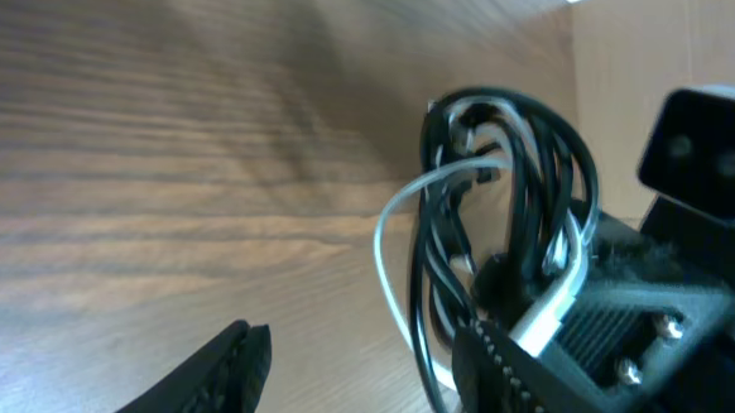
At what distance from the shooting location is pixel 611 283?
126mm

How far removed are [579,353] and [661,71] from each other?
747mm

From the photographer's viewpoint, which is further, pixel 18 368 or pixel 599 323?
pixel 18 368

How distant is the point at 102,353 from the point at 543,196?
0.20 metres

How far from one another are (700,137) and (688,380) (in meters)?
0.09

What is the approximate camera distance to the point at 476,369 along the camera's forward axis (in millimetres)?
89

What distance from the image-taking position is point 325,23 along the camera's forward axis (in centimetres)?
29.4

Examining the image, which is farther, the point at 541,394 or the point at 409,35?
the point at 409,35

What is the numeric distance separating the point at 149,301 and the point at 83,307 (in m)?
0.03

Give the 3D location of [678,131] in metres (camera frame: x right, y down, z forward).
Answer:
(0.119, -0.029, 0.157)

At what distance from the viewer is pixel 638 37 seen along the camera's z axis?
698mm

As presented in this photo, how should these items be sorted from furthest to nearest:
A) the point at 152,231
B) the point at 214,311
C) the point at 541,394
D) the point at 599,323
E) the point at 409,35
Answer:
the point at 409,35, the point at 214,311, the point at 152,231, the point at 599,323, the point at 541,394

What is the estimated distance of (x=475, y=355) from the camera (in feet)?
0.29

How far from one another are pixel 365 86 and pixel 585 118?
613 mm

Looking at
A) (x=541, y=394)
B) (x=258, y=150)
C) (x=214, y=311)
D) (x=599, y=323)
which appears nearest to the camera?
(x=541, y=394)

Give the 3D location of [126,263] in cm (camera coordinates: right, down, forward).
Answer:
(-11.5, 2.7, 19.3)

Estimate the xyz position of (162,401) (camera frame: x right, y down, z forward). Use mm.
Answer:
(-30, 28, 59)

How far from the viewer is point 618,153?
741 mm

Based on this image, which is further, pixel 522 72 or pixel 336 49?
pixel 522 72

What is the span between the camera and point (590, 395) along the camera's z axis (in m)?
0.14

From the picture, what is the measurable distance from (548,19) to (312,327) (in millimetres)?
643

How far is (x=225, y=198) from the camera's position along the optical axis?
233 millimetres

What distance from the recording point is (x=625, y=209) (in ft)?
2.44
